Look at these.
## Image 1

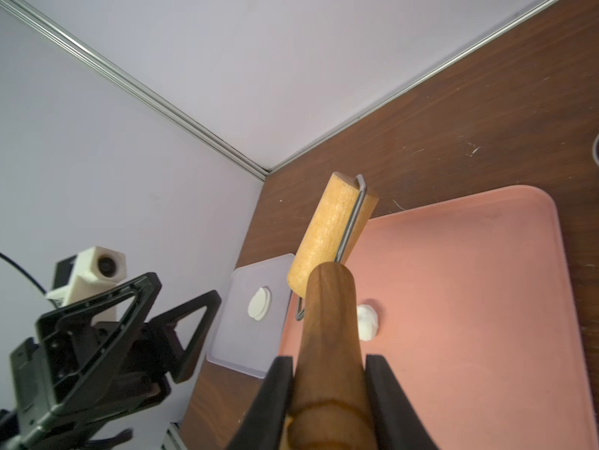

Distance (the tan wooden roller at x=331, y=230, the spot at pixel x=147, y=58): 0.701 m.
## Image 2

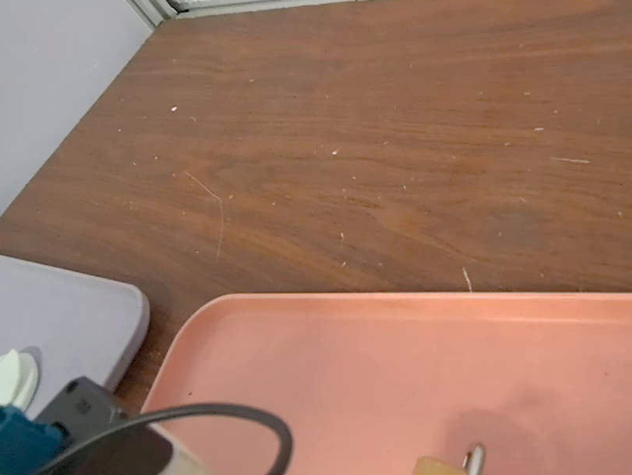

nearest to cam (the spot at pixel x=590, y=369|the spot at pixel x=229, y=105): The spot at pixel x=590, y=369.
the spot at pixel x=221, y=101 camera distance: 0.526 m.
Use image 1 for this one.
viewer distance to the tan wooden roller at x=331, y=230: 0.189 m.
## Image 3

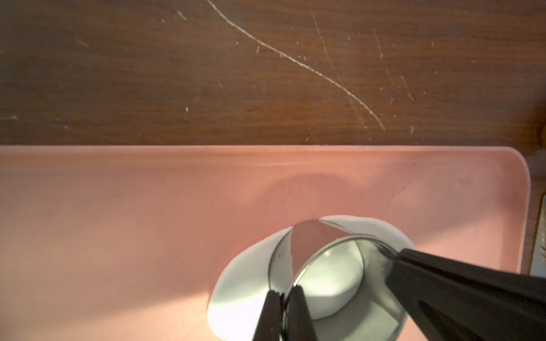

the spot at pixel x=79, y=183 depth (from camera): 0.091 m.
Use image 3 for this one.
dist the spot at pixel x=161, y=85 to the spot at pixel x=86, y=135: 0.041 m.
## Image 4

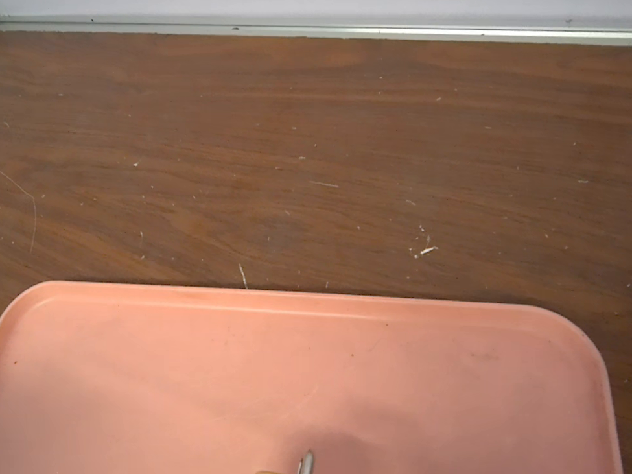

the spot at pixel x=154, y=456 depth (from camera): 0.230 m.
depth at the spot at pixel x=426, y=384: 0.237 m.
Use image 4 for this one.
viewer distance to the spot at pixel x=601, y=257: 0.268 m.
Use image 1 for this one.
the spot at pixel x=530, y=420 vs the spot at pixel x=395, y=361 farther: The spot at pixel x=395, y=361.
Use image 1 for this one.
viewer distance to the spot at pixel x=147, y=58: 0.638 m.
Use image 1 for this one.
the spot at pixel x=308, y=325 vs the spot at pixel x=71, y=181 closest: The spot at pixel x=308, y=325.
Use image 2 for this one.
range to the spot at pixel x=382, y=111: 0.394 m.
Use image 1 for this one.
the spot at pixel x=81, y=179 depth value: 0.623 m.
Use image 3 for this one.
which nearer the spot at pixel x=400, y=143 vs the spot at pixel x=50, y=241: The spot at pixel x=50, y=241.
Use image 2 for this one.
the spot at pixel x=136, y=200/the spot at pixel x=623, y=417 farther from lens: The spot at pixel x=136, y=200.
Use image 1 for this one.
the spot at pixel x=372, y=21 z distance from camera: 0.438 m.
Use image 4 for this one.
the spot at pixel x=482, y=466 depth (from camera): 0.212 m.
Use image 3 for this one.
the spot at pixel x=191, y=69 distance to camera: 0.099 m.
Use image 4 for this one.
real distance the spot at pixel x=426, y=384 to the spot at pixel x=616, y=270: 0.124 m.
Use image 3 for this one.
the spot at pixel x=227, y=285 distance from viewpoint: 0.111 m.
